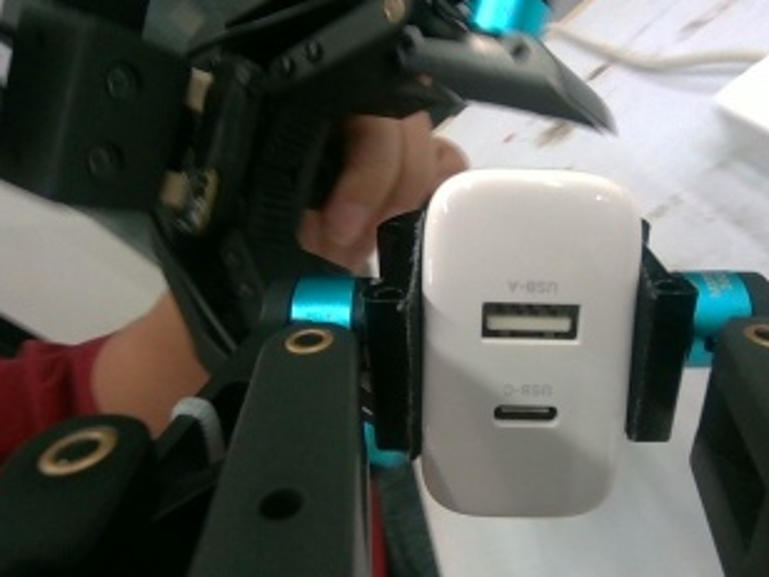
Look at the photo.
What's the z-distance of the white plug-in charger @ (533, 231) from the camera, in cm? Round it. Close to 9 cm.
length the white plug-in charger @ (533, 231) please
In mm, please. It measures roughly 61 mm.
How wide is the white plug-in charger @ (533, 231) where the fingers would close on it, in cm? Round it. About 3 cm across.
